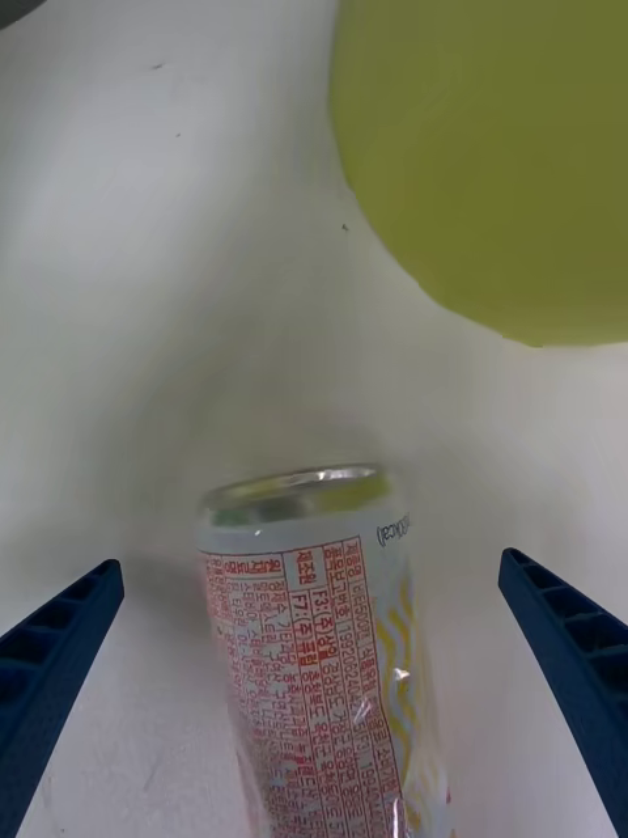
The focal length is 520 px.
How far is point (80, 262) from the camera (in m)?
0.145
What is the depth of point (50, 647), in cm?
10.6
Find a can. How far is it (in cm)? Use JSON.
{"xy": [313, 609], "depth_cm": 10.2}
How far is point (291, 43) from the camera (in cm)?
15.7
